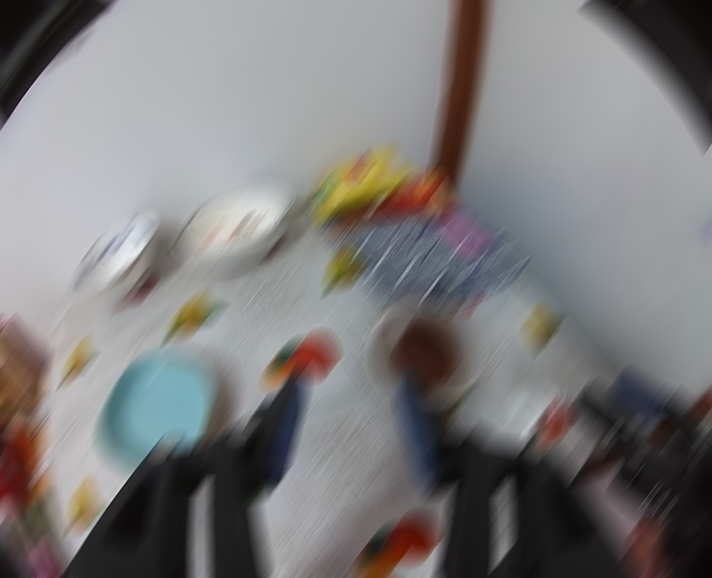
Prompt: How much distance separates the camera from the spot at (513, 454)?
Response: 2.6 inches.

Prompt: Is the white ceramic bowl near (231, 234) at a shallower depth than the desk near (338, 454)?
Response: No.

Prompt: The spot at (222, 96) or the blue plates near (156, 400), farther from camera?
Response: The spot at (222, 96).

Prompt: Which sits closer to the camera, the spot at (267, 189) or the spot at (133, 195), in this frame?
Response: The spot at (133, 195).

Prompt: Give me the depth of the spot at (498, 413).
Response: 11.4 inches.

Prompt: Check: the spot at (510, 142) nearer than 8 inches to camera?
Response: No.

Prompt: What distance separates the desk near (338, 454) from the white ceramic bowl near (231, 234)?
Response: 16.3 inches.

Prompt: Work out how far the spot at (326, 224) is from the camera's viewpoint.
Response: 20.0 inches.

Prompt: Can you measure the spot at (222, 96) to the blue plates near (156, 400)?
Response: 19.2 inches.

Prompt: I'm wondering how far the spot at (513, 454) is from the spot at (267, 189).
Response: 22.8 inches.

